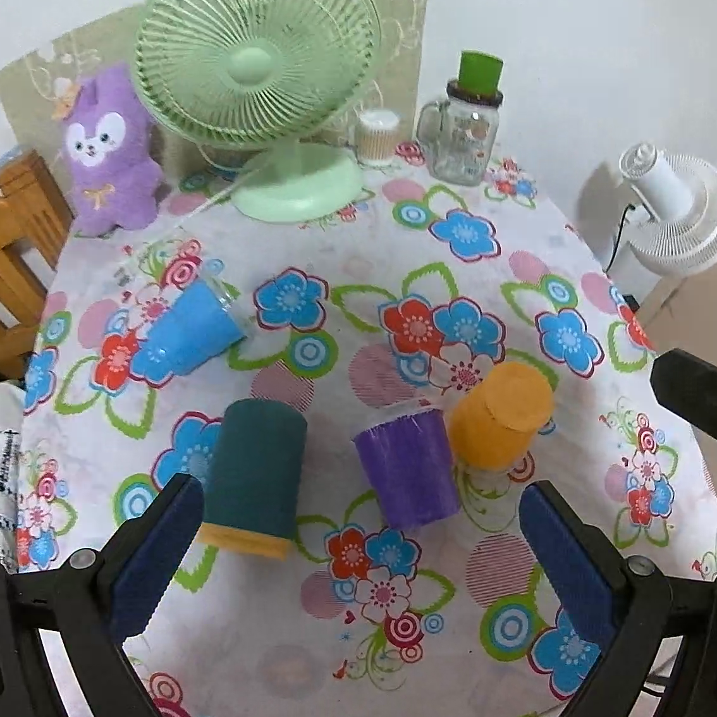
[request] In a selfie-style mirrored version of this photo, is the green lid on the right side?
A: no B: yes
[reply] A
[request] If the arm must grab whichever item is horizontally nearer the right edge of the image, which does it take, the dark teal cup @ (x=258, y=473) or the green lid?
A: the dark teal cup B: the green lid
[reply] B
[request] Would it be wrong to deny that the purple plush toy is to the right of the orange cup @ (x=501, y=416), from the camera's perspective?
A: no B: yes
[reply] A
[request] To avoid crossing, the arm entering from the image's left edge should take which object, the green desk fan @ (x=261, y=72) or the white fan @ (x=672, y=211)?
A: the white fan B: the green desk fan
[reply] B
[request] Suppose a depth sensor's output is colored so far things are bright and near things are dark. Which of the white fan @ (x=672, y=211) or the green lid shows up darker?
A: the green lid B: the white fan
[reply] A
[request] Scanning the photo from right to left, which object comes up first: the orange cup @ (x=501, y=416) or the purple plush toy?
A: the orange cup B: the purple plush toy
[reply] A
